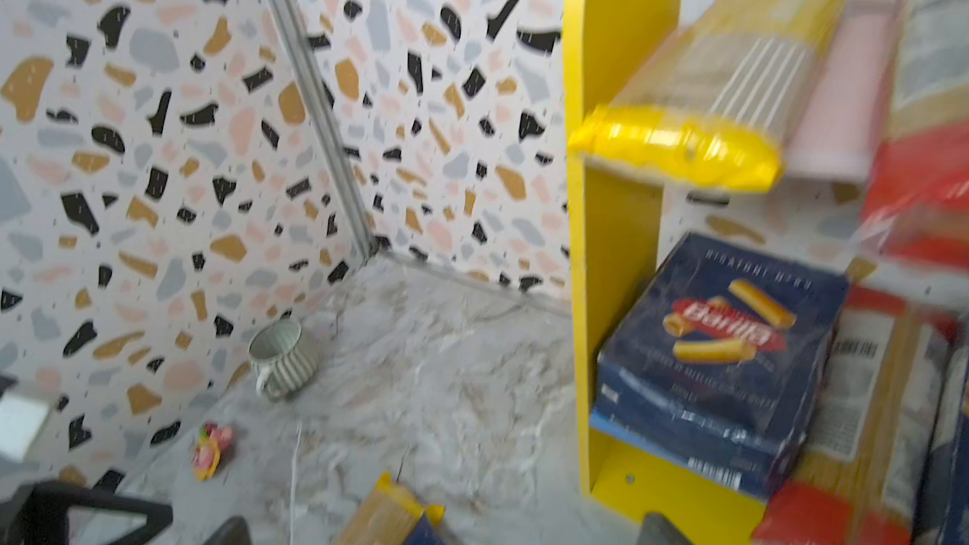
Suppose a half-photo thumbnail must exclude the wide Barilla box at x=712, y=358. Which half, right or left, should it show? Left
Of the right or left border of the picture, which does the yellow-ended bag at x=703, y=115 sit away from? Left
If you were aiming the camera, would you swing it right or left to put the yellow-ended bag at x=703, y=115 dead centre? Right
